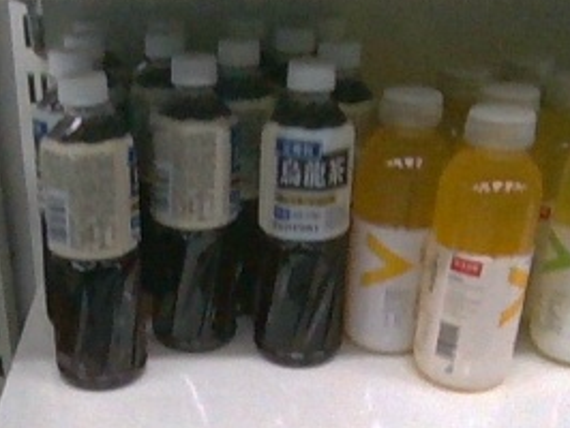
Length of the straight line joining pixel (x=303, y=197) and pixel (x=153, y=360)?
A) 8.1 centimeters
B) 5.6 centimeters
C) 16.7 centimeters
D) 11.6 centimeters
C)
Length of the straight line joining pixel (x=264, y=48) and pixel (x=82, y=386)?
A) 56.5 centimeters
B) 110.7 centimeters
C) 28.8 centimeters
C)
Length of the straight line joining pixel (x=324, y=221) and pixel (x=431, y=206)?
A) 7.4 centimeters
B) 13.5 centimeters
C) 4.0 centimeters
A)
Depth of pixel (x=153, y=360) from the viewer?
A) 96.2 centimeters
B) 62.7 centimeters
C) 147.5 centimeters
D) 40.9 centimeters
B)
depth check: pixel (x=264, y=48) vs pixel (x=324, y=221), which is farther
A) pixel (x=264, y=48)
B) pixel (x=324, y=221)
A)
What's the distance from my viewpoint to pixel (x=564, y=287)?
A) 87.9 centimeters
B) 62.6 centimeters
B)
Report the depth value at pixel (x=82, y=386).
A) 97.5 centimeters
B) 162.4 centimeters
C) 35.2 centimeters
D) 58.5 centimeters
D)
